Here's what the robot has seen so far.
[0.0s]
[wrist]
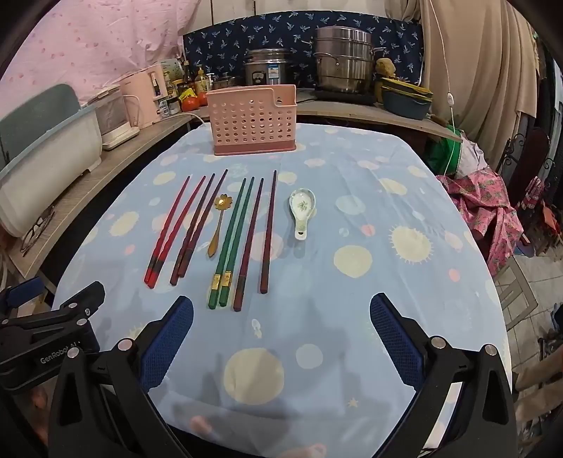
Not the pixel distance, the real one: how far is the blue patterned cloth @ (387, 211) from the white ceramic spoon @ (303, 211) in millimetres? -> 130 millimeters.
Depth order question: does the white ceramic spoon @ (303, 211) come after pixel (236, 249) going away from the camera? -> Yes.
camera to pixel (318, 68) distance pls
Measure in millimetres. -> 745 millimeters.
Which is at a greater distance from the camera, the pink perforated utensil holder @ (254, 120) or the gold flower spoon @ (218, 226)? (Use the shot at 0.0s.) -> The pink perforated utensil holder.
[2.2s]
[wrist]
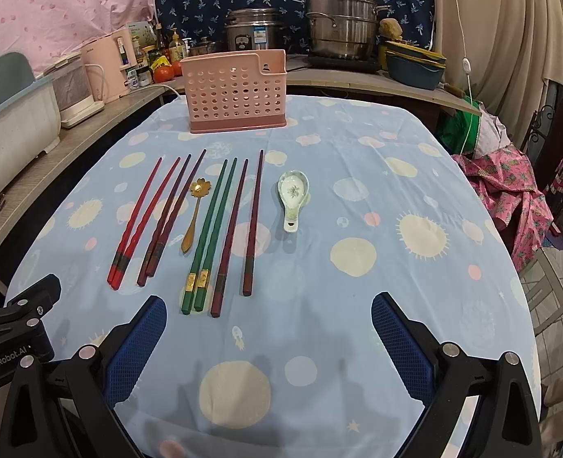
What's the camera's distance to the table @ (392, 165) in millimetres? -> 353 millimeters.
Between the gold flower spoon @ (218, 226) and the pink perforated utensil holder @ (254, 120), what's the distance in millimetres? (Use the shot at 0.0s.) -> 255 millimeters.
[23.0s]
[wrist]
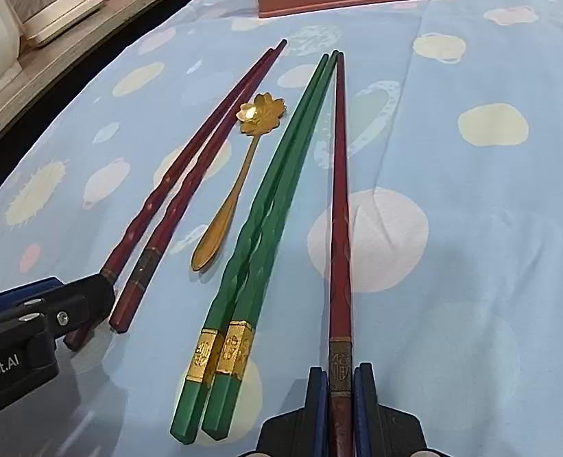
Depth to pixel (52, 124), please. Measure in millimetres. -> 377 millimeters.
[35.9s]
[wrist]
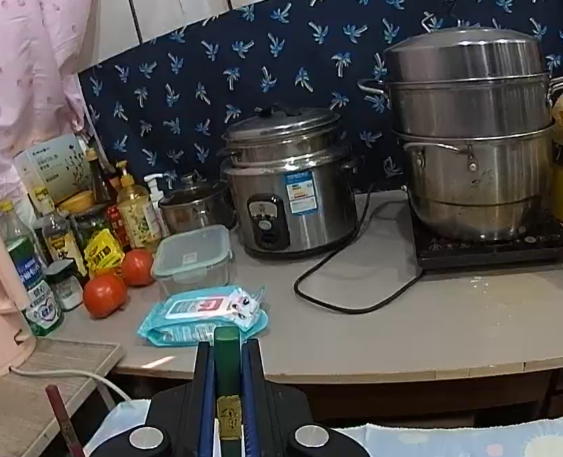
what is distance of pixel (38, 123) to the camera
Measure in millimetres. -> 952 millimeters.
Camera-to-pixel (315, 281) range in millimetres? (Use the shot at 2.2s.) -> 222 millimeters.
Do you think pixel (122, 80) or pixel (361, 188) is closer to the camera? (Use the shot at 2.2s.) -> Pixel (361, 188).
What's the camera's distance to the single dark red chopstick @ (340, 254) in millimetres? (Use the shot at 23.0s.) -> 152 millimeters.
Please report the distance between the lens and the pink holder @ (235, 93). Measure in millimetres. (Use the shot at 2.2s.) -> 394 millimeters.
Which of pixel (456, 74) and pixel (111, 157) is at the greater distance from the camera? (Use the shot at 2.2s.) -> Pixel (456, 74).
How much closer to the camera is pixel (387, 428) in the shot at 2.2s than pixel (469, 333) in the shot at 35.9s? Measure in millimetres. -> 376 millimeters.
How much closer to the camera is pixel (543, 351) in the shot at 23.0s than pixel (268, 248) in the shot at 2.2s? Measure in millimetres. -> 144 millimeters.
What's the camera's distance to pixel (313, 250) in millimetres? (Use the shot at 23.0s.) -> 161 millimeters.
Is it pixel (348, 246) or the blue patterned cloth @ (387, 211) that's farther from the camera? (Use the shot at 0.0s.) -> The blue patterned cloth @ (387, 211).
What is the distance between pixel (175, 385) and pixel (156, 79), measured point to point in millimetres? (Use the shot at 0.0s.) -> 929 millimeters.
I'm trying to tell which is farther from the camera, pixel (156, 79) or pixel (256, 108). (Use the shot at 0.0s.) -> Pixel (156, 79).
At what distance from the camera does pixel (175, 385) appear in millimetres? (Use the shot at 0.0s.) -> 148 millimeters.
